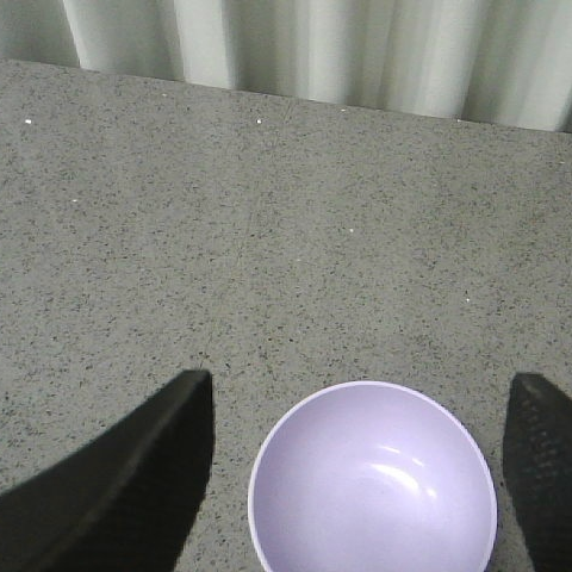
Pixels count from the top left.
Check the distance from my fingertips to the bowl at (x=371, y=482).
approx 265 millimetres
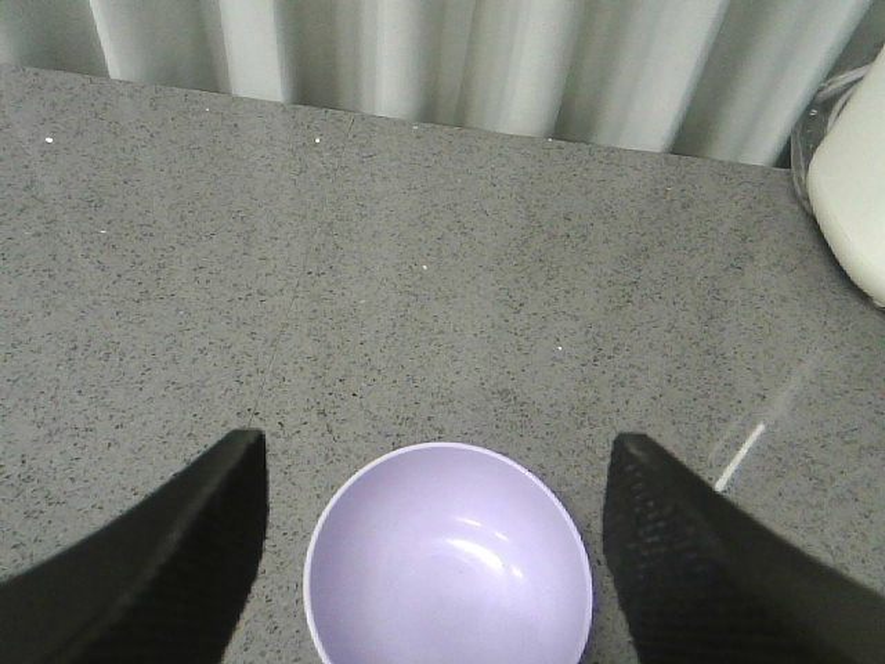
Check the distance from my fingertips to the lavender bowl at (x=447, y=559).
approx 264 millimetres
